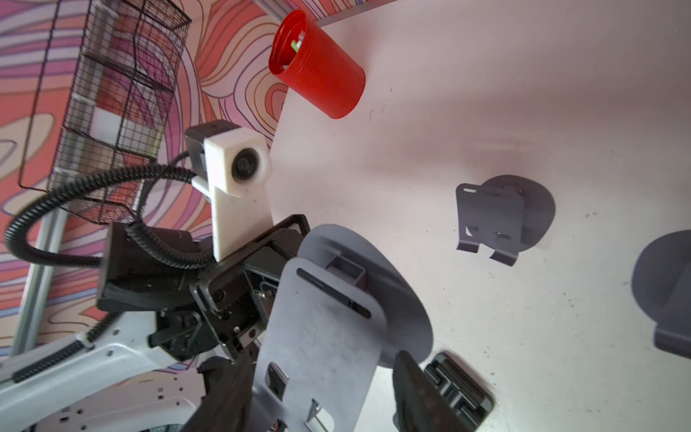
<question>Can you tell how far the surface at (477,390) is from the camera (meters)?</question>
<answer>The camera is separated from the surface at (477,390) by 0.302 metres.</answer>
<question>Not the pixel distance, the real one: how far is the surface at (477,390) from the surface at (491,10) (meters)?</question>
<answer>From the surface at (477,390) to the surface at (491,10) it is 0.467 metres.</answer>
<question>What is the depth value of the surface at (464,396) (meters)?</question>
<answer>By my estimate, the surface at (464,396) is 0.294 metres from the camera.</answer>
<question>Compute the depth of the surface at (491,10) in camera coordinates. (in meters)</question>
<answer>The image puts the surface at (491,10) at a depth of 0.388 metres.</answer>
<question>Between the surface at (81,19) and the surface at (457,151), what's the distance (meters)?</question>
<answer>distance from the surface at (81,19) to the surface at (457,151) is roughly 0.664 metres</answer>
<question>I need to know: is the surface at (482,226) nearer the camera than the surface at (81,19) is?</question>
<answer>yes</answer>
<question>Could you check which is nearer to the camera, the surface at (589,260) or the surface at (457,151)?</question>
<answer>Between the surface at (589,260) and the surface at (457,151), the one more in the foreground is the surface at (589,260).</answer>
